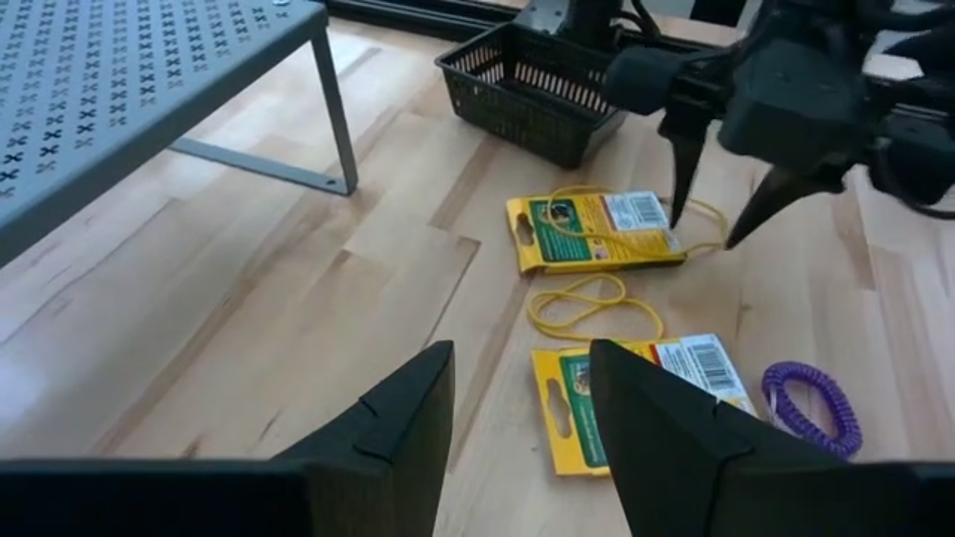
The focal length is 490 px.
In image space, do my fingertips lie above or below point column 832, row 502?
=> In the frame, the fingertips are above point column 832, row 502.
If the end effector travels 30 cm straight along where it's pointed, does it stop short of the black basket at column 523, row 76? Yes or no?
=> Yes.
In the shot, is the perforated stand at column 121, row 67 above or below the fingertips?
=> The perforated stand at column 121, row 67 appears above the fingertips in the shot.
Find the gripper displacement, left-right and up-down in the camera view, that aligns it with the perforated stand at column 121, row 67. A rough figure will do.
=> You point straight at the perforated stand at column 121, row 67 after moving 18 cm left and 7 cm up.
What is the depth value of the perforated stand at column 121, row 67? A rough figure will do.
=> The depth at the perforated stand at column 121, row 67 is 22 cm.
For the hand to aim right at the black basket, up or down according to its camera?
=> For the jaws to point directly at the black basket, the camera frame direction is up.
